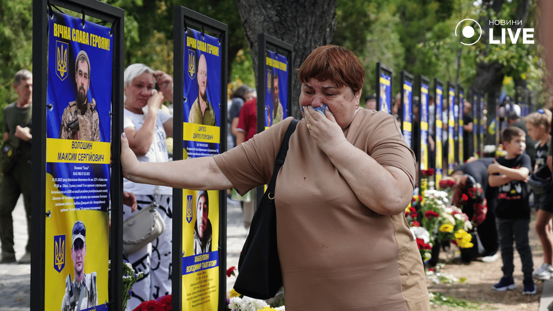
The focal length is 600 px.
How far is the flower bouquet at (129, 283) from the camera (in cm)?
359.4
